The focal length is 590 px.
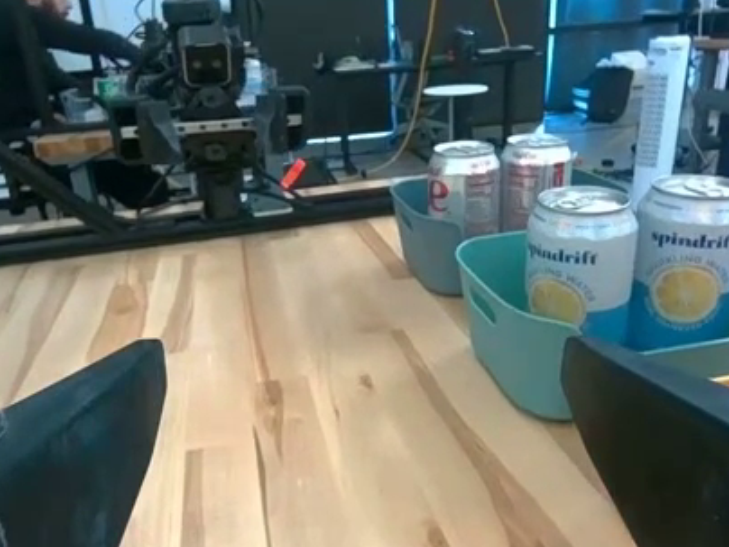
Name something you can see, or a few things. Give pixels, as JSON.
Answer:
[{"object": "person", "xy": [36, 20]}]

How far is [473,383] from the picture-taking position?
0.42 meters

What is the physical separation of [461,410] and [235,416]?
150mm

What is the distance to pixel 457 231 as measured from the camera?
506 mm

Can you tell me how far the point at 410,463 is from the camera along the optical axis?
34.6cm

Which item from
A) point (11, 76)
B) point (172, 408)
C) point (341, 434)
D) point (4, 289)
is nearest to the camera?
point (341, 434)

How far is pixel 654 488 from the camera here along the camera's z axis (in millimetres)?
87

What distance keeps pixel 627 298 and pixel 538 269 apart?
0.06 metres

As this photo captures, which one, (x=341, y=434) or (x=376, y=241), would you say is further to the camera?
(x=376, y=241)

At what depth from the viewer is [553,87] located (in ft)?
14.53

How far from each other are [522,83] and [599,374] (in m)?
4.44

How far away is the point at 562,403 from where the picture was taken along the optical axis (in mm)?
361

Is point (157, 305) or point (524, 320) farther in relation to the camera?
point (157, 305)

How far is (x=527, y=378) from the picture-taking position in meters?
0.36

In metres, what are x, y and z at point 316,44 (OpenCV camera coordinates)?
(-0.314, -1.482, 3.777)

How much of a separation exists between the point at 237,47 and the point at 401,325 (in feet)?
0.98

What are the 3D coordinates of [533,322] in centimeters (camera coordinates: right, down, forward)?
(9.4, 2.7, 33.7)

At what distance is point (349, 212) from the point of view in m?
0.78
